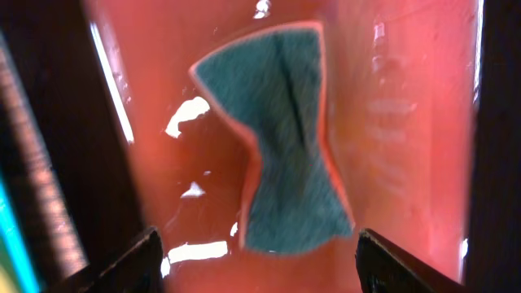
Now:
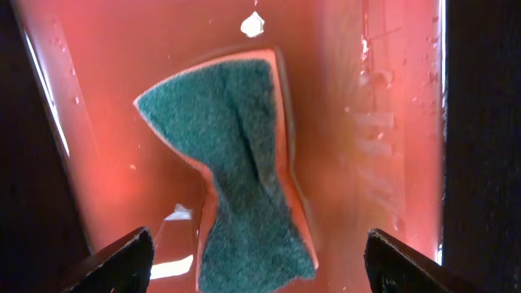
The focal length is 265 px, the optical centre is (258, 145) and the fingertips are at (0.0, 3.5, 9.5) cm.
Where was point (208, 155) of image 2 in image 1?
[259, 118]
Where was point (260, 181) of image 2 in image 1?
[305, 144]
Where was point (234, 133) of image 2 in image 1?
[284, 98]
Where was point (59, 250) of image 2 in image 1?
[115, 213]
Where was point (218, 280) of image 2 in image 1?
[265, 235]
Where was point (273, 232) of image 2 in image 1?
[316, 192]
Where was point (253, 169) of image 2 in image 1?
[299, 133]
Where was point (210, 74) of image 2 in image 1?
[265, 41]
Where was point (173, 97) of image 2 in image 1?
[231, 63]
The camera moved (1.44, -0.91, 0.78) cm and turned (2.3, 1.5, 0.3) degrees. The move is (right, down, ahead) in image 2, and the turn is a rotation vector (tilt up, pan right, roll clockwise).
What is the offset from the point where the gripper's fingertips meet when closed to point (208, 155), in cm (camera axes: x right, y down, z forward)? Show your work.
In image 1: (259, 118)
Lens distortion: small
Without the rotation = (259, 118) rotated by (-2.3, -1.5, -0.3) degrees = (252, 129)
Parallax in x = 252 − 208 = 44 px
Pixels from centre = 252 − 258 = -6 px
Depth = (focal length × move right − pixels from centre × move ahead) ÷ parallax = (265 × 1.44 − (-6) × 0.78) ÷ 44 = (381.6 − (-4.68)) ÷ 44 = 386.28 ÷ 44 = 8.8 cm
Right of the camera = (x − centre x) × depth ÷ focal length = (208 − 258) × 8.8 ÷ 265 = -1.7 cm
Down from the camera = (y − centre y) × depth ÷ focal length = (155 − 145) × 8.8 ÷ 265 = 0.3 cm
From the fingertips = (right, down, depth) − fingertips = (-1.7, 0.3, 8.8) − (0.0, 3.5, 9.5) = (-1.7, -3.2, -0.7) cm
Between the fingers? no
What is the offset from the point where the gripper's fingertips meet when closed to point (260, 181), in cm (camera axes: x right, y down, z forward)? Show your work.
In image 1: (305, 144)
Lens distortion: small
Without the rotation = (305, 144) rotated by (-2.3, -1.5, -0.3) degrees = (298, 154)
Parallax in x = 298 − 260 = 38 px
Pixels from centre = 298 − 258 = 40 px
Depth = (focal length × move right − pixels from centre × move ahead) ÷ parallax = (265 × 1.44 − 40 × 0.78) ÷ 38 = (381.6 − 31.2) ÷ 38 = 350.4 ÷ 38 = 9.2 cm
Right of the camera = (x − centre x) × depth ÷ focal length = (260 − 258) × 9.2 ÷ 265 = 0.1 cm
Down from the camera = (y − centre y) × depth ÷ focal length = (181 − 145) × 9.2 ÷ 265 = 1.2 cm
From the fingertips = (right, down, depth) − fingertips = (0.1, 1.2, 9.2) − (0.0, 3.5, 9.5) = (0.1, -2.3, -0.3) cm
Between the fingers? no
